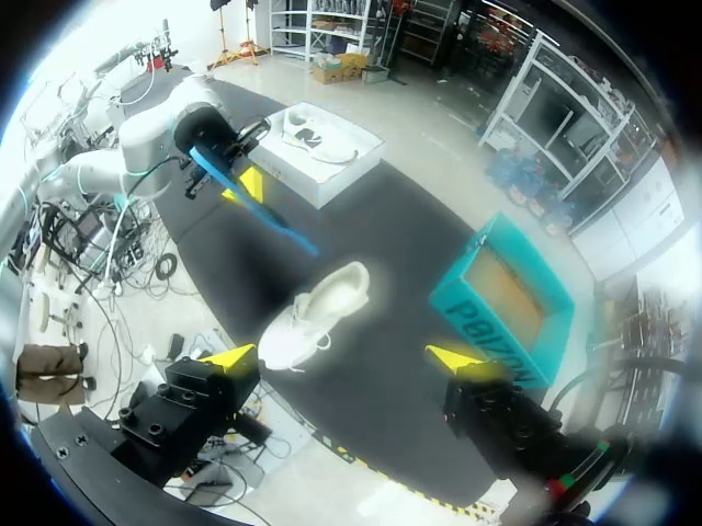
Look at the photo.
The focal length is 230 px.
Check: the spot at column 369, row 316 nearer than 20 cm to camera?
No
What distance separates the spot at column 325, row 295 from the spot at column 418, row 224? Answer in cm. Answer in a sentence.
The vector from the spot at column 325, row 295 to the spot at column 418, row 224 has a length of 35.8 cm.
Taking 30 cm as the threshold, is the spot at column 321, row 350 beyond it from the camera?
Yes
